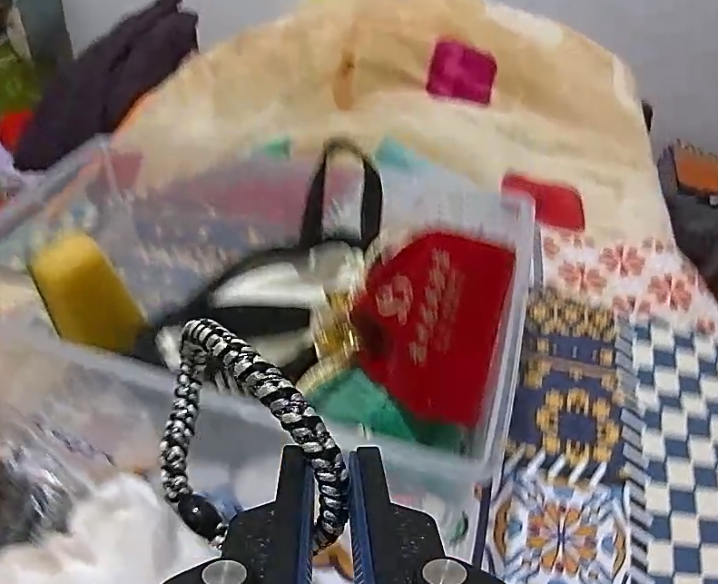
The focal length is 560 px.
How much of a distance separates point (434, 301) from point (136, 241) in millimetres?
226

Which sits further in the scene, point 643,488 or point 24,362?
point 643,488

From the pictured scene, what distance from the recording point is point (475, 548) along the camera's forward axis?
19.6 cm

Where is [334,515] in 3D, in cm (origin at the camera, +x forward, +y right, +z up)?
(10.7, -0.5, -4.5)

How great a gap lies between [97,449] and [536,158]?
1.757ft

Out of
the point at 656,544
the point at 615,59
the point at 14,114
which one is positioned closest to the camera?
the point at 656,544

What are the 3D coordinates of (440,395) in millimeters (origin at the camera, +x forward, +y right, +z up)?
(204, 30, -38)

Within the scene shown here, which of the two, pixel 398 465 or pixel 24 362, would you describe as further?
pixel 24 362

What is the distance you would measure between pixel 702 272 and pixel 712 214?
0.151 m

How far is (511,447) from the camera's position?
0.234 m

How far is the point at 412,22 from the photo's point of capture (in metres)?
0.690

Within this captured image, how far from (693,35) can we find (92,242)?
1.592 meters

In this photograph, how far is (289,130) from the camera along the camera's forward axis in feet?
2.099

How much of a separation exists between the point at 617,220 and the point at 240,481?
1.545 ft

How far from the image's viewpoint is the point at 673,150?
130.2 centimetres

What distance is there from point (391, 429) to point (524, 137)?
50.0 cm

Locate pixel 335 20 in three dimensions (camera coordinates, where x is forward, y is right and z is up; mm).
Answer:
(715, -28, 377)

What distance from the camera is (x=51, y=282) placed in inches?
8.87

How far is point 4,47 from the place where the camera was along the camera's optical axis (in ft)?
4.490

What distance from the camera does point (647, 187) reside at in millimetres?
594

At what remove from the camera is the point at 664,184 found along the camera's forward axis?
128.2cm

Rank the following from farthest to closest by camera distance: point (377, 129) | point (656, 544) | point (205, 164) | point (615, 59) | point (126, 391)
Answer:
point (615, 59), point (377, 129), point (205, 164), point (656, 544), point (126, 391)

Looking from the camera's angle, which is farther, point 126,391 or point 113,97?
point 113,97
